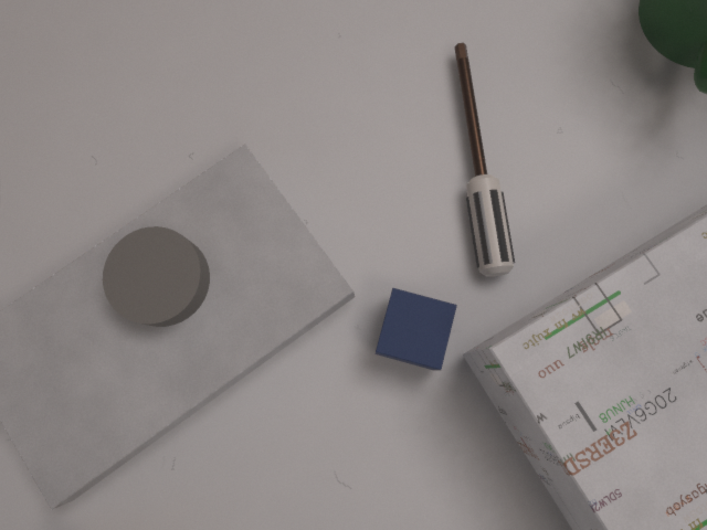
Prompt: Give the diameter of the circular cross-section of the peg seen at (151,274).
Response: Approximately 5.0 centimeters

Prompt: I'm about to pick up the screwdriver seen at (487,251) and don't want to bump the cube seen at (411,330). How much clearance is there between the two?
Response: Approximately 2.6 centimeters

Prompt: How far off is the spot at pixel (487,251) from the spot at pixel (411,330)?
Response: Approximately 6.2 centimeters

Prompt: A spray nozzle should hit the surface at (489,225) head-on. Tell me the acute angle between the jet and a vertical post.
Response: Approximately 6°

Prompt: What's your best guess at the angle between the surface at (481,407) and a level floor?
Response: Approximately 0°

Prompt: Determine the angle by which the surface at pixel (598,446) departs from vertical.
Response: Approximately 90°

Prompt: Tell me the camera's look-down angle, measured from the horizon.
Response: Approximately 79°

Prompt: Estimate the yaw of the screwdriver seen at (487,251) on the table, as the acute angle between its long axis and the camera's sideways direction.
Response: Approximately 84°

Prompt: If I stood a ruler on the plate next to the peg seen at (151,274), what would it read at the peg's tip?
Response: Approximately 1.7 centimeters

